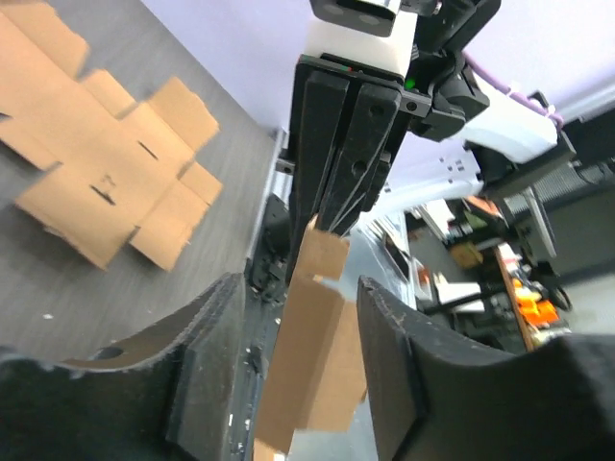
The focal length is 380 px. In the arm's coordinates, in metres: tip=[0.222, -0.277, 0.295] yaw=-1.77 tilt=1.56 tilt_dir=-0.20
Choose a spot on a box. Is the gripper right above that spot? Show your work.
Box: pixel (125, 181)
Going straight down, the gripper lands at: (28, 407)
Offset right in the picture ~ -0.002 m
Offset up in the picture ~ 0.248 m
Picture right, in the arm's axes = (cos(yaw), sin(yaw)) = (cos(-1.77), sin(-1.77)) = (-0.198, -0.980)
Picture up, in the arm's axes = (-sin(yaw), cos(yaw)) = (0.980, -0.198)
Move = offset right * picture right + offset up * picture up = -0.002 * (-0.198, -0.980) + 0.248 * (0.980, -0.198) = (0.243, -0.047) m
Target = tip + move = (0.222, -0.277) + (0.243, -0.047) = (0.465, -0.324) m
Distance to move = sqrt(0.243**2 + (-0.047)**2) = 0.248 m
Lined up (within 0.02 m)? 0.248 >= 0.02, so no
